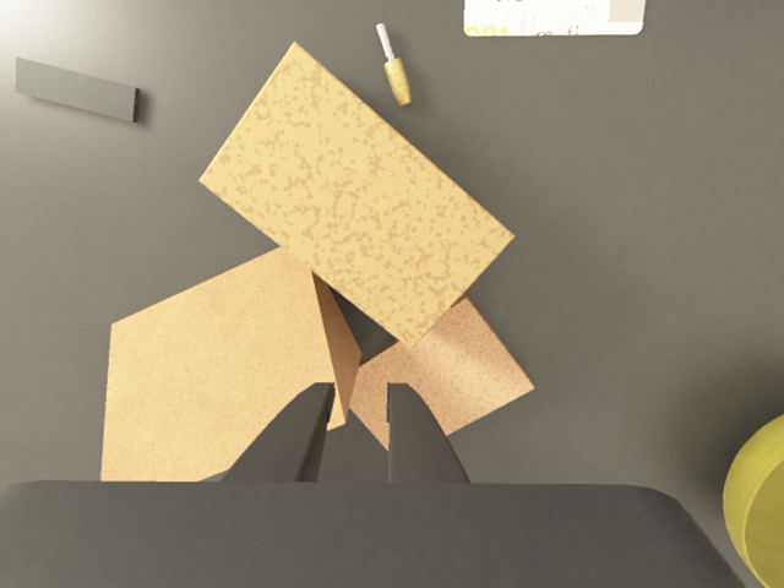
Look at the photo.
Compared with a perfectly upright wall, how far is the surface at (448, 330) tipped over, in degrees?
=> 81 degrees
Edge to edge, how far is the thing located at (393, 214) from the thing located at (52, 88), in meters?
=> 0.061 m
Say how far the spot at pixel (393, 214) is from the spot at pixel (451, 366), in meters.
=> 0.105 m
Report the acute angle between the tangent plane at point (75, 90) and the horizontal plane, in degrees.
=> 0 degrees
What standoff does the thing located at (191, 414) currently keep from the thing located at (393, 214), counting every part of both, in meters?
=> 0.003 m
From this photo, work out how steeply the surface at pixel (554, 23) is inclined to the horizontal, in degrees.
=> 0 degrees
